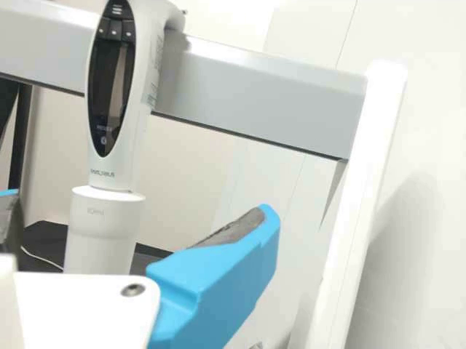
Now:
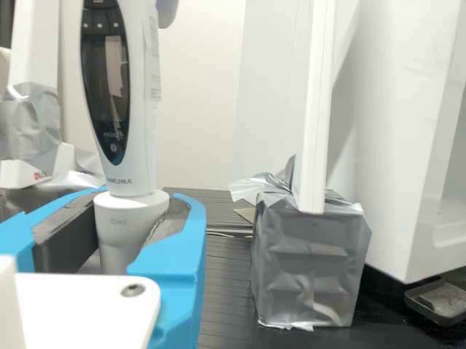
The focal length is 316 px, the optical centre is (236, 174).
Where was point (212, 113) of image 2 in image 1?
[202, 151]
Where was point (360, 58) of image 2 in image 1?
[381, 272]
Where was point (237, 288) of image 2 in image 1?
out of view
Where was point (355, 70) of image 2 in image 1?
[371, 281]
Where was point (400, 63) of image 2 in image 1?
[438, 328]
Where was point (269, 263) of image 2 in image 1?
out of view
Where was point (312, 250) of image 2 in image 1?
out of view
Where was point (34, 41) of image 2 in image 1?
out of view
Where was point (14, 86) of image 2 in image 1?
out of view
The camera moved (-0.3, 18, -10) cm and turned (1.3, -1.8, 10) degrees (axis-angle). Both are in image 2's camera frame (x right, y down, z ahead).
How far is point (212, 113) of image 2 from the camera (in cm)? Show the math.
Match in image 1: (202, 151)
Lens distortion: small
Corrected for the turn = (202, 151) rotated by (-1.3, 1.8, -10) degrees = (209, 164)
Parallax in y = 164 - 113 = 51 px
Pixels from centre = 164 - 174 = -10 px
Depth = (focal length × move down - pixels from centre × move ahead) / parallax = (316 × 18 - (-10) × (-10)) / 51 = (5688 - 100) / 51 = 5588 / 51 = 109.6 cm
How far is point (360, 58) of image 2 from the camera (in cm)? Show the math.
Match in image 1: (381, 272)
Lens distortion: small
Corrected for the turn = (381, 272) rotated by (-1.3, 1.8, -10) degrees = (410, 253)
Parallax in y = 253 - 58 = 195 px
Pixels from centre = 253 - 174 = 79 px
Depth = (focal length × move down - pixels from centre × move ahead) / parallax = (316 × 18 - 79 × (-10)) / 195 = (5688 - (-790)) / 195 = 6478 / 195 = 33.2 cm
